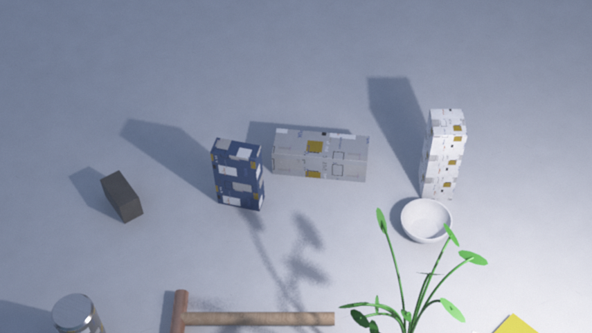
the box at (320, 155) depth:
157 cm
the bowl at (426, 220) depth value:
154 cm
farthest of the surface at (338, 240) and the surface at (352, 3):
The surface at (352, 3)
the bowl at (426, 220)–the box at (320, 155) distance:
26 cm
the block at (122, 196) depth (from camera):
152 cm
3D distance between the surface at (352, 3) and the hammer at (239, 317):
98 cm
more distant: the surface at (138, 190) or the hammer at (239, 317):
The surface at (138, 190)
